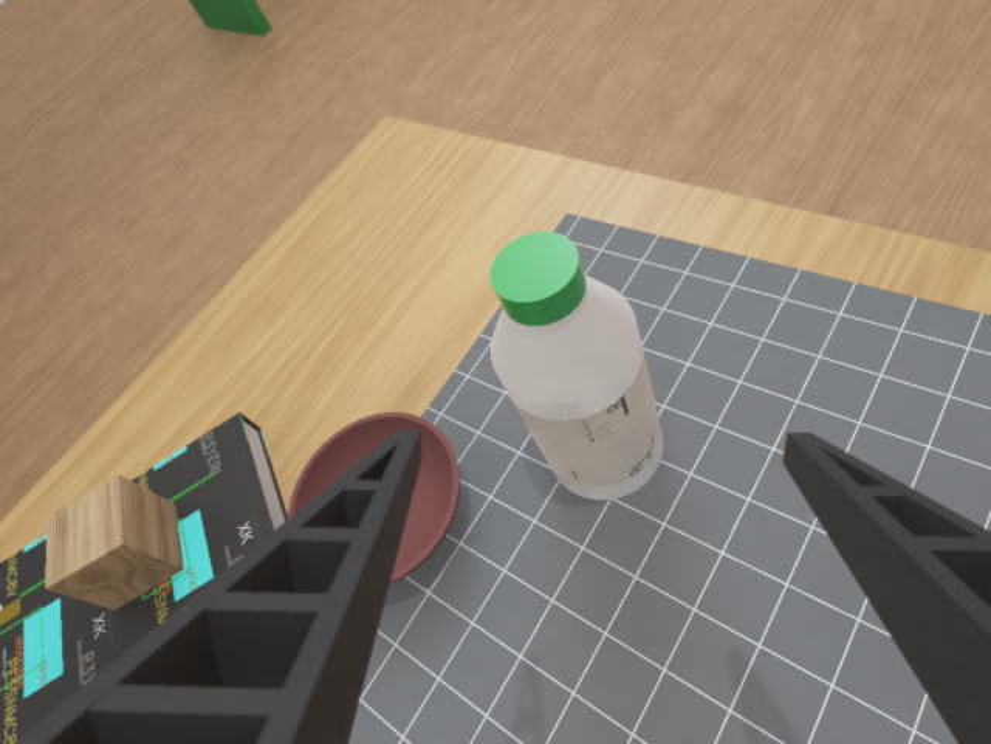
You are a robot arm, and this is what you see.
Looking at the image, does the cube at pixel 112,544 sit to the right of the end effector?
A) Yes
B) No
B)
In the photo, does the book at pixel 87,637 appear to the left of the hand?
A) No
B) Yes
B)
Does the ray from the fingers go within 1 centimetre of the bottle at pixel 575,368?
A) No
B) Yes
A)
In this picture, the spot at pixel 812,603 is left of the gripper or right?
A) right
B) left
A)
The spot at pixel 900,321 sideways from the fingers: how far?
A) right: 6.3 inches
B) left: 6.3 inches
A)
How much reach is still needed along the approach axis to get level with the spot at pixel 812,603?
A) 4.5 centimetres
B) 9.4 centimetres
B)
